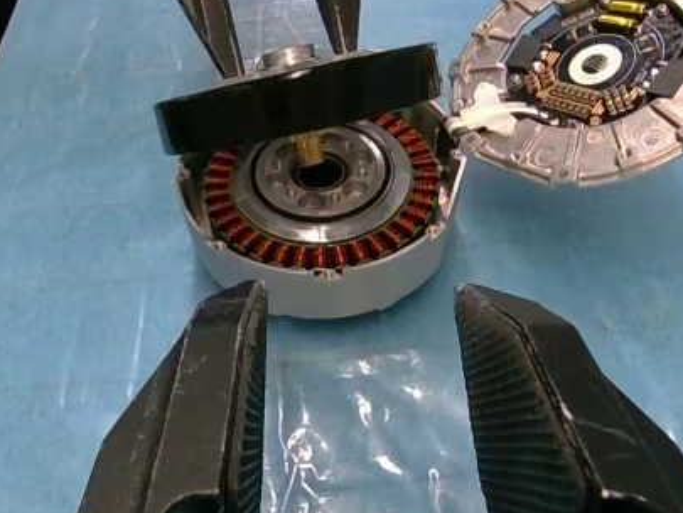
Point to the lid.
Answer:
(618,56)

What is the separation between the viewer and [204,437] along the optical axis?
65 millimetres

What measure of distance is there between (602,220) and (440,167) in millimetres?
72

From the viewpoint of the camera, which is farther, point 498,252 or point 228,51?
point 498,252

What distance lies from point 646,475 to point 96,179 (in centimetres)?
24.2

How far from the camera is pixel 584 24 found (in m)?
0.213

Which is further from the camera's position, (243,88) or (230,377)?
(243,88)

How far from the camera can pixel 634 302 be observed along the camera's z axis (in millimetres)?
230

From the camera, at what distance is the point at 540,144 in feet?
0.657

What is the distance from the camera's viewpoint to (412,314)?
22.7cm

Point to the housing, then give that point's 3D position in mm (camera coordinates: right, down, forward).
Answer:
(317, 225), at (-7, -9, 201)

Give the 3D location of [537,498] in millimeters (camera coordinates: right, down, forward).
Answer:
(21, 26, 73)

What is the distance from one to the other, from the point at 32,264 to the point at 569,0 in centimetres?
20.9

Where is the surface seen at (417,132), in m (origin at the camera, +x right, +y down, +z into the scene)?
(0.026, -0.043, 0.230)

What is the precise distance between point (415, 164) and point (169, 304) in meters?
0.097

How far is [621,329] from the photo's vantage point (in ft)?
0.736

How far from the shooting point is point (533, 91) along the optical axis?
0.213 metres

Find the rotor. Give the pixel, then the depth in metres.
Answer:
(301,103), 0.147 metres

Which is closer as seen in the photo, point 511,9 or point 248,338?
point 248,338

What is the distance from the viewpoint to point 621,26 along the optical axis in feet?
0.675
